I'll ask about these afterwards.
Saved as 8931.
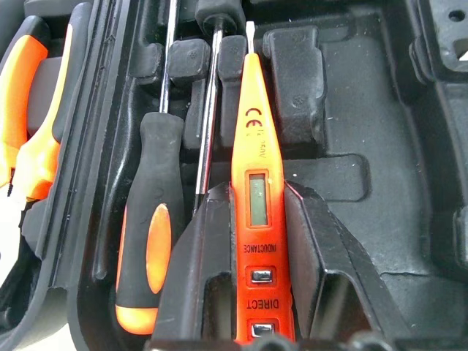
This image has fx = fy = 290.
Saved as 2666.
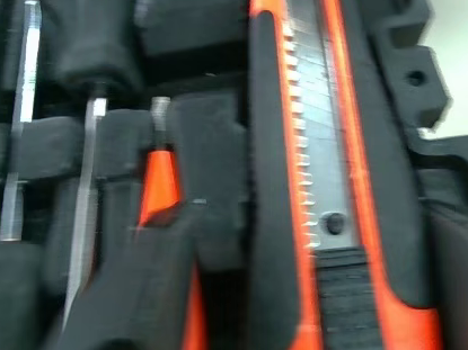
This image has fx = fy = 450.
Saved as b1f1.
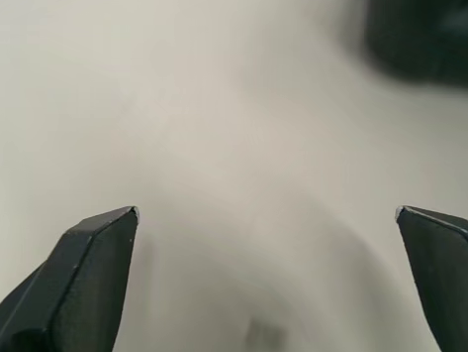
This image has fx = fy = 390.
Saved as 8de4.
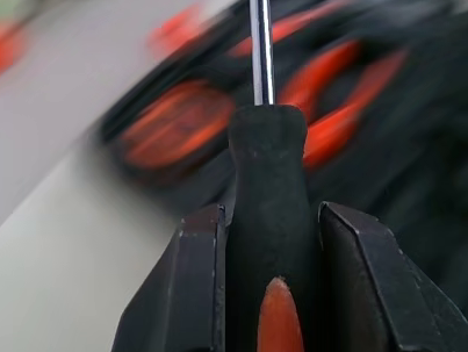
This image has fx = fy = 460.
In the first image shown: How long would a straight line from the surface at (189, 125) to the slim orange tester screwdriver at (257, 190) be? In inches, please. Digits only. 1.8
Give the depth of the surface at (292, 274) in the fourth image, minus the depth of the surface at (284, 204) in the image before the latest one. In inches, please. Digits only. -2.0
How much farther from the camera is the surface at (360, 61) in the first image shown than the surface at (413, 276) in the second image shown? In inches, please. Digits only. 1.4
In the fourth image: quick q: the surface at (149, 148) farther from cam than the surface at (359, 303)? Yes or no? Yes.
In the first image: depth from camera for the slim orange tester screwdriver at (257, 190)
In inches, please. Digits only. 3.6
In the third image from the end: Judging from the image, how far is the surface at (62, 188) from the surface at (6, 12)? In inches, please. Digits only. 3.0
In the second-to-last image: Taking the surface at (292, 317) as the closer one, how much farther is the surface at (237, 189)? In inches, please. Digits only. 1.0
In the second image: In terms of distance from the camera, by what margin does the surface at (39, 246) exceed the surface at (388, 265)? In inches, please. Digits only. 1.2
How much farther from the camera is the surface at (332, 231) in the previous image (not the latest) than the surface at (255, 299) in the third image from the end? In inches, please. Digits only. 1.3
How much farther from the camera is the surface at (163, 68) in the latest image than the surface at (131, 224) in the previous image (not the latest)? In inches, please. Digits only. 7.2
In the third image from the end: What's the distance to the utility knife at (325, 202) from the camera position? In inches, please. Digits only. 4.1
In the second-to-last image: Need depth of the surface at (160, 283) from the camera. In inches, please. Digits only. 4.4
